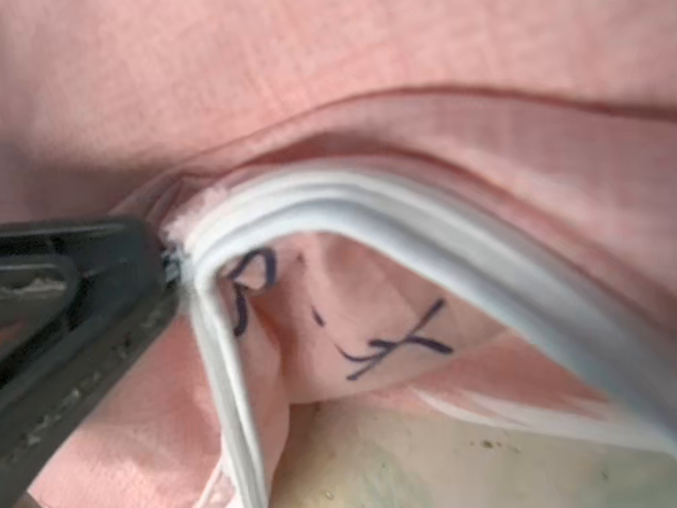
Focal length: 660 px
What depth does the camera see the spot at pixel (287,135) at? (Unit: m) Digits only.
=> 0.097
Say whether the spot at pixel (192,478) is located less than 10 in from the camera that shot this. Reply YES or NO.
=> YES
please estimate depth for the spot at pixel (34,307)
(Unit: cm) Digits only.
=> 10.2
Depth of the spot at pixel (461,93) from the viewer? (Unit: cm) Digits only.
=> 8.8
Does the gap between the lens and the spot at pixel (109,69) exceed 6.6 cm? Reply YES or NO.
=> YES
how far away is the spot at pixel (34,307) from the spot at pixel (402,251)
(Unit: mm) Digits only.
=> 60
